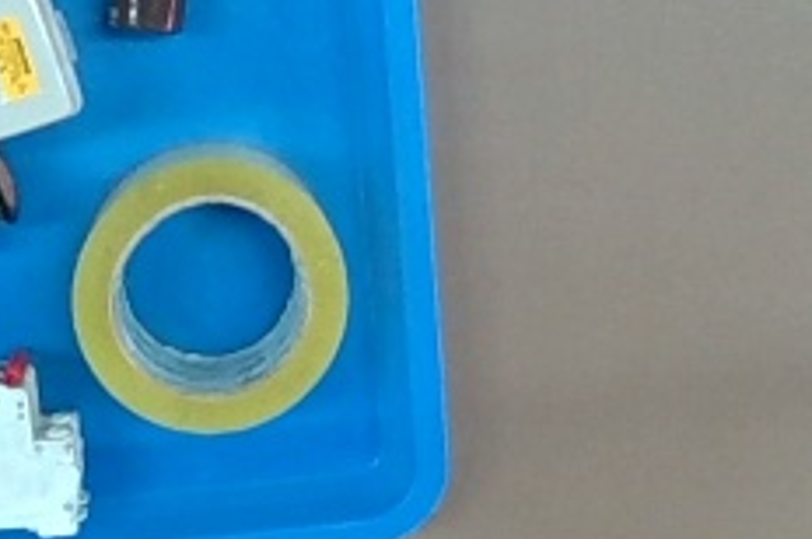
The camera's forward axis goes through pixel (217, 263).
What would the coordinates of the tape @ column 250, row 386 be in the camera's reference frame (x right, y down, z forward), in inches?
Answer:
(0.5, 2.0, 21.7)
